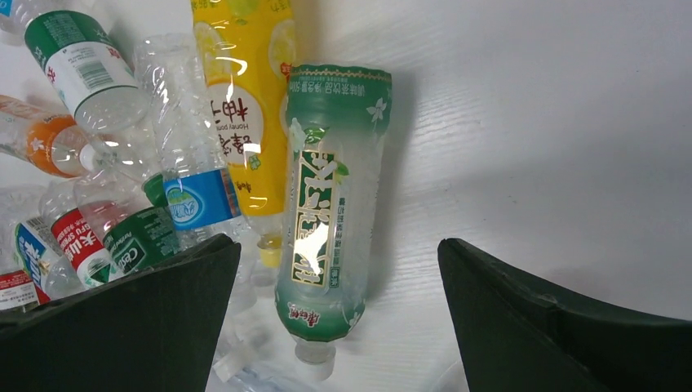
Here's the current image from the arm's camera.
Prompt: If the two objects were actually the same size, which would look bigger in the image, the yellow bottle at (243,28) or the orange bottle at (42,135)?
Response: the yellow bottle

Prompt: Someone ordered these by distance from the lens, farthest first: the orange bottle at (42,135), then the yellow bottle at (243,28). Is that wrong or correct?
Response: correct

Prompt: Which side of the orange bottle at (42,135) is its near side to the gripper, left or right, as the camera sees it?
Response: right

Prompt: If this photo were printed on thin paper and held up to a light, would the yellow bottle at (243,28) look to the right or left of the orange bottle at (42,135) when seen from the back?
Response: left

Prompt: Which answer, right or left, is the true side of the gripper where the yellow bottle at (243,28) sits in the camera view?
Response: left

